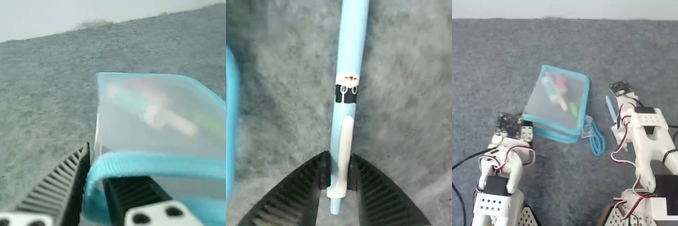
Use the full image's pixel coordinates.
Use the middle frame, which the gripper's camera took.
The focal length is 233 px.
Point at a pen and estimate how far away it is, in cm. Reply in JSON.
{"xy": [350, 50], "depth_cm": 10.1}
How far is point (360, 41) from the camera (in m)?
0.101
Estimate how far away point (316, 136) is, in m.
0.125
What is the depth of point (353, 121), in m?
0.114
